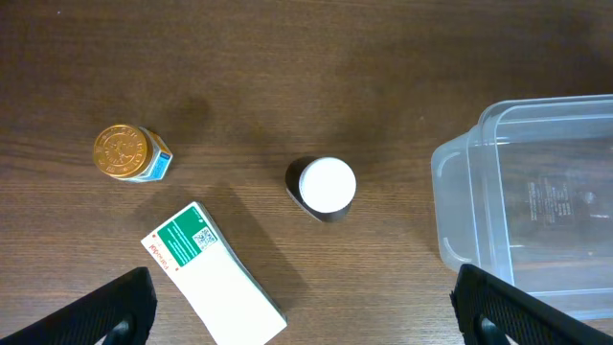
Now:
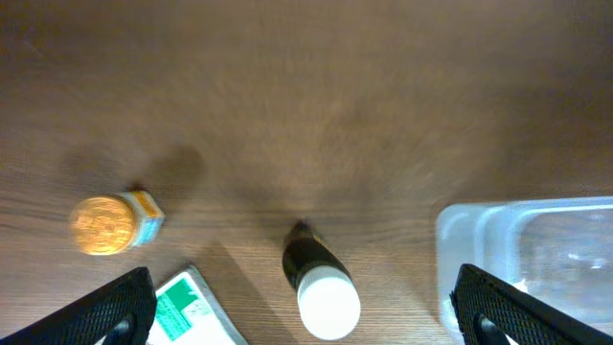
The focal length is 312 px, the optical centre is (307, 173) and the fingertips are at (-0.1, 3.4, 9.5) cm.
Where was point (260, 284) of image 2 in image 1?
[265, 222]
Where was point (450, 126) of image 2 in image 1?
[438, 74]
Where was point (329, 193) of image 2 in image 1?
[329, 136]
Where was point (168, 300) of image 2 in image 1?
[177, 227]
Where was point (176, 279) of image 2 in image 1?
[186, 207]
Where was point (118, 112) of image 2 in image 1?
[132, 67]
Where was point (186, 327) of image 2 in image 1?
[195, 252]
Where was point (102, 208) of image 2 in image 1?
[120, 134]
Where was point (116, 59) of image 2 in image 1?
[130, 20]
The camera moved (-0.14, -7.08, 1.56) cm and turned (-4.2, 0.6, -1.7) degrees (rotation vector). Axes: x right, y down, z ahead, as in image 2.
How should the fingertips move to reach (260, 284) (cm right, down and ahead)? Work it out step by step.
Same point in image 1: (265, 222)
Lens distortion: small
Without the rotation = (265, 222) rotated by (4.2, -0.6, 1.7) degrees = (261, 198)
Parallax in y = 198 - 284 = -86 px
Pixels from centre = 198 - 173 = 25 px
Depth = (focal length * move down - pixels from centre * move ahead) / parallax = (312 * (-7.08) - 25 * 1.56) / (-86) = (-2208.96 - 39) / (-86) = -2247.96 / (-86) = 26.1 cm
Right of the camera = (x - centre x) * depth / focal length = (260 - 307) * 26.1 / 312 = -3.9 cm
Down from the camera = (y - centre y) * depth / focal length = (284 - 173) * 26.1 / 312 = 9.3 cm
From the fingertips = (right, down, depth) - fingertips = (-3.9, 9.3, 26.1) - (-0.1, 3.4, 9.5) = (-3.8, 5.9, 16.6) cm
Is that point where the fingertips would close? no
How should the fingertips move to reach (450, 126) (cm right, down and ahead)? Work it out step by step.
Same point in image 1: (438, 74)
Lens distortion: small
Without the rotation = (438, 74) rotated by (4.2, -0.6, 1.7) degrees = (441, 53)
Parallax in y = 53 - 126 = -73 px
Pixels from centre = 53 - 173 = -120 px
Depth = (focal length * move down - pixels from centre * move ahead) / parallax = (312 * (-7.08) - (-120) * 1.56) / (-73) = (-2208.96 - (-187.2)) / (-73) = -2021.76 / (-73) = 27.7 cm
Right of the camera = (x - centre x) * depth / focal length = (450 - 307) * 27.7 / 312 = 12.7 cm
Down from the camera = (y - centre y) * depth / focal length = (126 - 173) * 27.7 / 312 = -4.2 cm
From the fingertips = (right, down, depth) - fingertips = (12.7, -4.2, 27.7) - (-0.1, 3.4, 9.5) = (12.8, -7.6, 18.2) cm
Is that point where the fingertips would close? no
